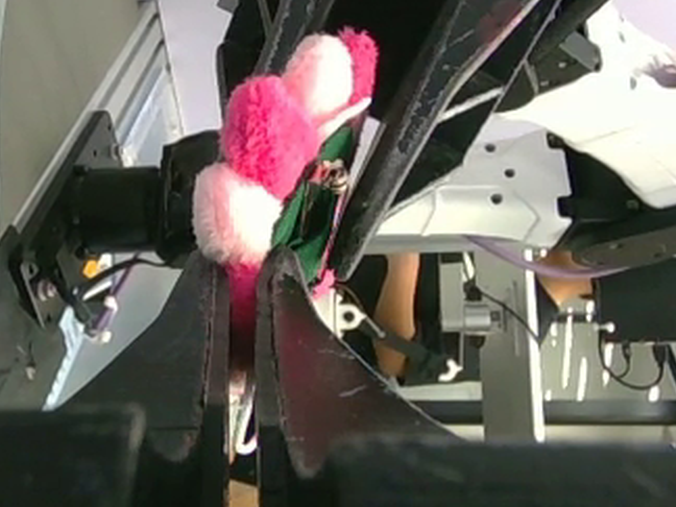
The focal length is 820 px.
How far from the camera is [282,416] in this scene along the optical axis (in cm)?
7.8

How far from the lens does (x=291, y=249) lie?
0.14 meters

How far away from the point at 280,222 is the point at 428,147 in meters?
0.08

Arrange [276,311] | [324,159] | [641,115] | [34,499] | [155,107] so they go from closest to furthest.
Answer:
[34,499] → [276,311] → [324,159] → [641,115] → [155,107]

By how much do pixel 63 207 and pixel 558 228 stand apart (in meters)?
0.33

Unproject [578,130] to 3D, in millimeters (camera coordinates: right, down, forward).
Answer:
(119, -62, 419)

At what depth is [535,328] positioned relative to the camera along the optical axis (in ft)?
3.68

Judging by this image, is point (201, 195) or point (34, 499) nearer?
point (34, 499)

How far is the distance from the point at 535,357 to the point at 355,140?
39.89 inches

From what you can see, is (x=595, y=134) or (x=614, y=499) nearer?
(x=614, y=499)

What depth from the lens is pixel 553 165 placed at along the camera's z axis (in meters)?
0.54

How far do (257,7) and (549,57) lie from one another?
17.4 cm

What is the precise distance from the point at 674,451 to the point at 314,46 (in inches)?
4.31

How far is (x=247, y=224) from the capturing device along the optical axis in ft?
0.41

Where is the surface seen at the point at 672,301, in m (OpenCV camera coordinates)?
(0.413, 0.056, 1.079)

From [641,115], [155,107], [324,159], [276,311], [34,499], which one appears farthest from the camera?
[155,107]

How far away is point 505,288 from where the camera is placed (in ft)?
3.79

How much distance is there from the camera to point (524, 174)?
541mm

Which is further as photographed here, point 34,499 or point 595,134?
point 595,134

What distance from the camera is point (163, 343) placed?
0.325ft

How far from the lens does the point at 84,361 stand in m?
0.61

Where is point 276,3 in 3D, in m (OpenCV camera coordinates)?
(-0.015, -0.061, 0.193)

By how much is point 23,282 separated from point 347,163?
392mm
